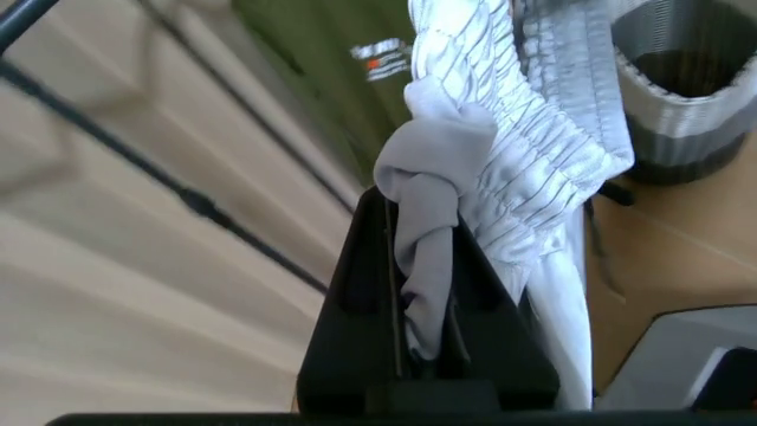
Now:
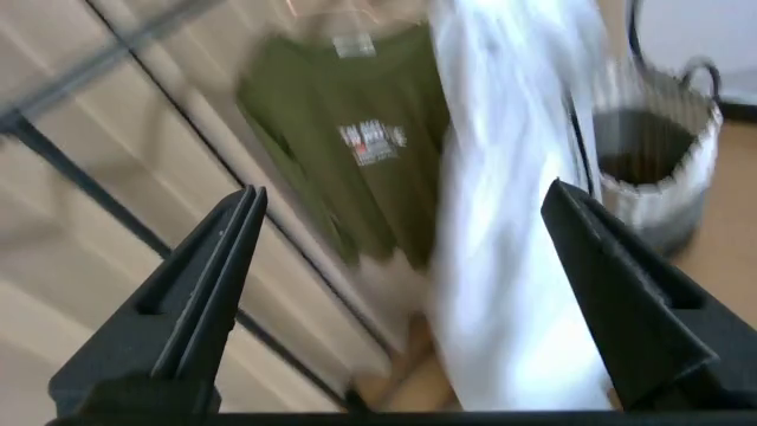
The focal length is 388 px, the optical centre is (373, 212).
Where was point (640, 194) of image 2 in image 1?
[689, 99]
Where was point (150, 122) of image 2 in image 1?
[142, 47]
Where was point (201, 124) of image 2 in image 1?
[197, 46]
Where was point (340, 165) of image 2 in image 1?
[352, 83]
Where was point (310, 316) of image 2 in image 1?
[332, 239]
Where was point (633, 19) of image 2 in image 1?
out of view
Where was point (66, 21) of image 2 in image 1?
out of view
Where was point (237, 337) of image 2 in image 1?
[262, 263]
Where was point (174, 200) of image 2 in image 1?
[182, 131]
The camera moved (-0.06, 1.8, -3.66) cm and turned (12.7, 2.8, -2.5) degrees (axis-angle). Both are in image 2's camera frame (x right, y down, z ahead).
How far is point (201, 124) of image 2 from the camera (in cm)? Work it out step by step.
In image 1: (197, 46)
Lens distortion: small
With the camera's turn undone = (197, 46) rotated by (-12.7, -2.8, 2.5) degrees = (192, 130)
Shift in x = 192 − 201 = -9 px, too small to triangulate
Estimated depth ≈ 71.2 cm
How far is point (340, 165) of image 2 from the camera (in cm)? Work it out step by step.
In image 1: (352, 83)
Lens distortion: small
With the camera's turn undone = (352, 83) rotated by (-12.7, -2.8, 2.5) degrees = (338, 172)
Shift in y = 172 − 165 = 7 px, too small to triangulate
Estimated depth ≈ 78.4 cm
